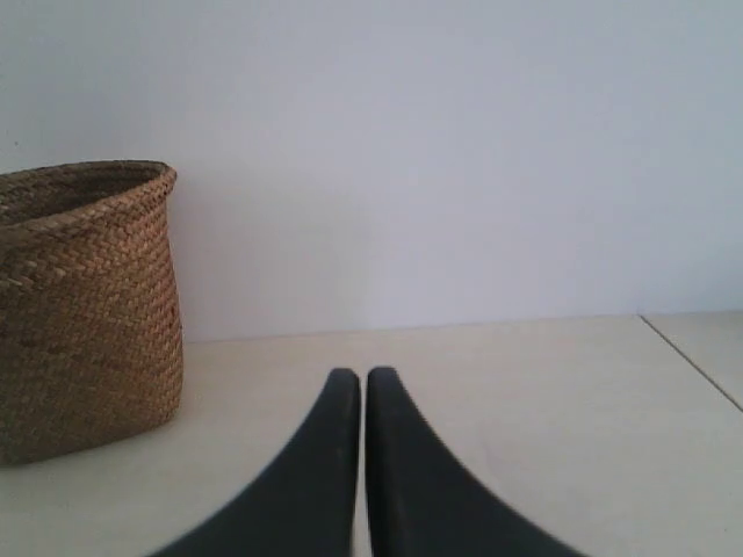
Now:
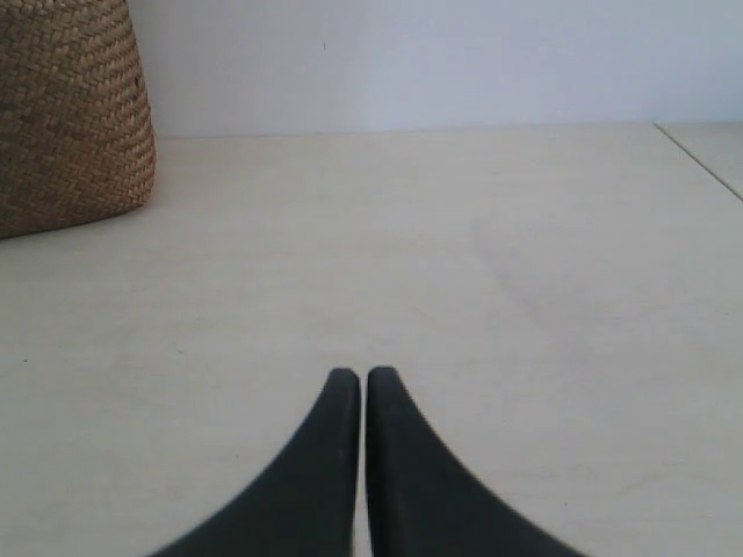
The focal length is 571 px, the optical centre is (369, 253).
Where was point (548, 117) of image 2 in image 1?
[541, 312]
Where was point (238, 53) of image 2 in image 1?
[260, 271]
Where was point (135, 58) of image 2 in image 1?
[172, 291]
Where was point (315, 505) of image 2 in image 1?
on the gripper
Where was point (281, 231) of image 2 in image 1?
hidden
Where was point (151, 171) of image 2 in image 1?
[179, 387]
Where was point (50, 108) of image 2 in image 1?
[98, 346]
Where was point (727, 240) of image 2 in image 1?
[718, 444]
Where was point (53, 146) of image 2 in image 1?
[97, 378]
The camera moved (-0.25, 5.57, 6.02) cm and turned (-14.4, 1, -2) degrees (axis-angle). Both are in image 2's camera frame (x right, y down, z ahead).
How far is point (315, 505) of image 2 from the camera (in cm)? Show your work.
Match in image 1: it moves with the camera, so can't triangulate
Depth by eye ≈ 6.8 cm
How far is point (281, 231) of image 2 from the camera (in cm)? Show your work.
Match in image 1: hidden, so can't triangulate
Depth by eye ≈ 49.9 cm
